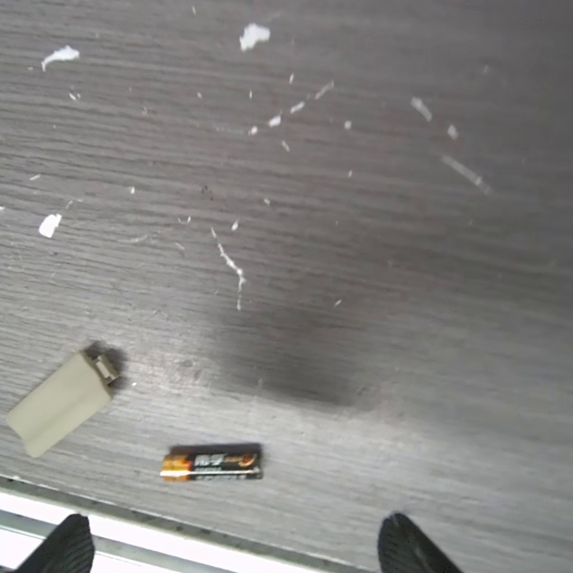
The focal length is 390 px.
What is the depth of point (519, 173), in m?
0.137
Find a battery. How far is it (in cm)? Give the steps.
Position in the image: (212, 462)
Endpoints: (162, 463), (262, 460)
Size in pixels = √((262 - 162)² + (463 - 460)²) = 100 px
Real size ≈ 4.3 cm
Depth = focal length × real size / size in pixels = 390 × 4.3 / 100 = 16.8 cm
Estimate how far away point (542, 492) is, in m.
0.154
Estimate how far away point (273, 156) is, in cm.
14.6
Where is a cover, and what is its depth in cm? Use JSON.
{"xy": [63, 402], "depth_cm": 16.8}
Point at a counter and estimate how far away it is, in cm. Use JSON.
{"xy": [488, 232], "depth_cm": 14.1}
